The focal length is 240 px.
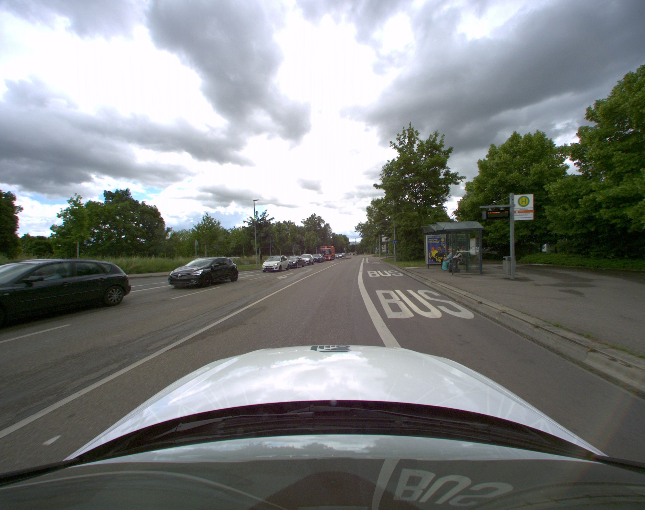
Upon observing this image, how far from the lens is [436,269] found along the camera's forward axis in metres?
15.3

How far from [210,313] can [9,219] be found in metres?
26.2

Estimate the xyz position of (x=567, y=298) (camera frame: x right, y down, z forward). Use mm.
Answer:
(6062, 1124, 6075)

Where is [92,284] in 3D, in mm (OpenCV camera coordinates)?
(-6602, 856, 6787)

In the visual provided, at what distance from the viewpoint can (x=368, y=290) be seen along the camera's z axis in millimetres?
9409

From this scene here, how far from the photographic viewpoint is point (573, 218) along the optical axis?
14.7m

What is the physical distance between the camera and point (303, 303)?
23.7ft

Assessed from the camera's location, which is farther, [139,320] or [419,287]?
[419,287]

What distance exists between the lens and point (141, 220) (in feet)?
102

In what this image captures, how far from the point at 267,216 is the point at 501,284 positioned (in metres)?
27.9

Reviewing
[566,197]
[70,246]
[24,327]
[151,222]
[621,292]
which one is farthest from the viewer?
[151,222]

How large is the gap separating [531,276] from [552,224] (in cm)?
1041

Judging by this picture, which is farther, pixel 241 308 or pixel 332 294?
pixel 332 294

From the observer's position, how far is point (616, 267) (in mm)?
13251

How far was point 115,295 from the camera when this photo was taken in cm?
738

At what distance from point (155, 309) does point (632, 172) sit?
22394mm

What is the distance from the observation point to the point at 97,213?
2459cm

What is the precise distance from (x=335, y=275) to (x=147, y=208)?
27.7 m

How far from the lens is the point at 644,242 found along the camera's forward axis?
13.2 metres

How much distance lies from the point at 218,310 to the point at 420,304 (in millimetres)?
5516

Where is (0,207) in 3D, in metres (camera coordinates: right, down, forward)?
(-25.62, -3.54, 18.93)

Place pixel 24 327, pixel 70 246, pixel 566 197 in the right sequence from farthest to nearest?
1. pixel 70 246
2. pixel 566 197
3. pixel 24 327

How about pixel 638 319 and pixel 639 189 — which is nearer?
pixel 638 319
